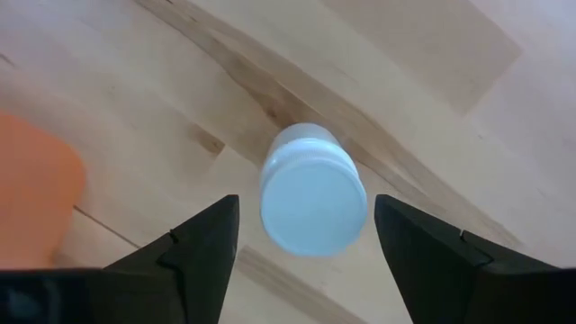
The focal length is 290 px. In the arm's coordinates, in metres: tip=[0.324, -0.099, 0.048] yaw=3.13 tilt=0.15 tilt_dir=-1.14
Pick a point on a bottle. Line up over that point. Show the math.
Bottle: pixel (313, 191)
Going straight down, the gripper lands at: (314, 211)
Offset right in the picture ≈ -0.001 m
Offset up in the picture ≈ 0.010 m
Picture right, in the arm's axes = (cos(yaw), sin(yaw)) = (cos(3.13), sin(3.13)) = (-1.000, 0.012)
Picture up, in the arm's axes = (-sin(yaw), cos(yaw)) = (-0.012, -1.000)
Move = offset right × picture right + offset up × picture up = -0.001 × (-1.000, 0.012) + 0.010 × (-0.012, -1.000) = (0.001, -0.010) m
Target = tip + move = (0.324, -0.099) + (0.001, -0.010) = (0.325, -0.109) m
Distance to move = √(0.001² + (-0.010)²) = 0.010 m
Already lined up (within 0.02 m)? 0.010 < 0.02, so yes
